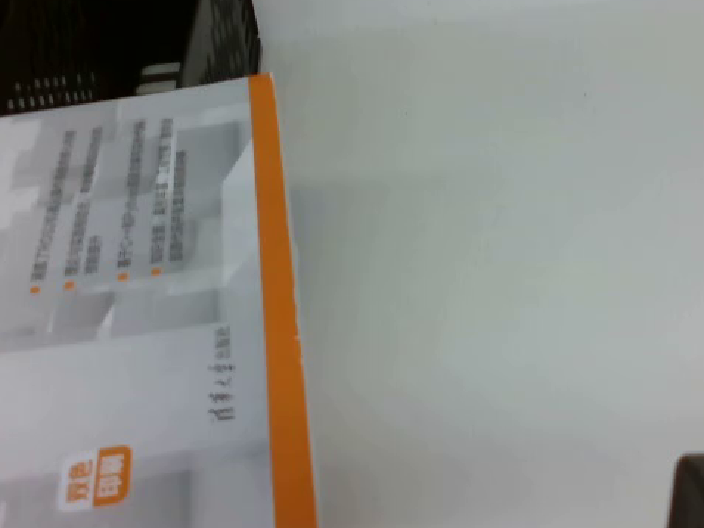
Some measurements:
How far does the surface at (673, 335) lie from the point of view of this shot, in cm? 34.3 centimeters
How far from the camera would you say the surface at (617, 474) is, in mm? 299 millimeters
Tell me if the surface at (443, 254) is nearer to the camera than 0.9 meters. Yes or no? yes
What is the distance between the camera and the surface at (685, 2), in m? 0.547 meters
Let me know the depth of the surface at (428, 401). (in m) 0.331 meters
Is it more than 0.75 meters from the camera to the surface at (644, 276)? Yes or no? no
